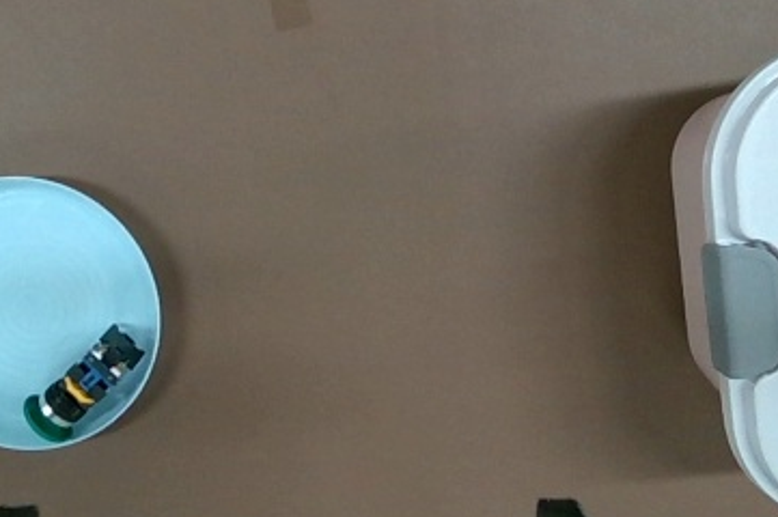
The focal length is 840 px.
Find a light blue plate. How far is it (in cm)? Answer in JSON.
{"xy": [18, 268], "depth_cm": 56.3}
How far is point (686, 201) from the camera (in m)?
0.479
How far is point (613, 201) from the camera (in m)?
0.539
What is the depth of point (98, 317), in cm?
56.2
